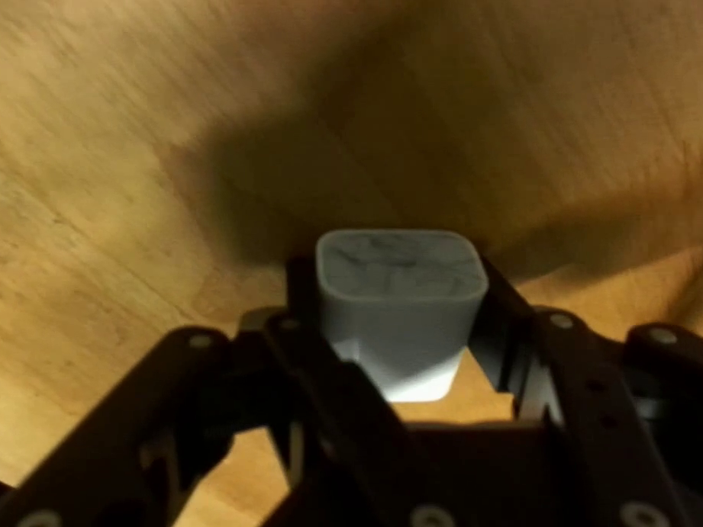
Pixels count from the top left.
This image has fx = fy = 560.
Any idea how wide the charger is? 37mm
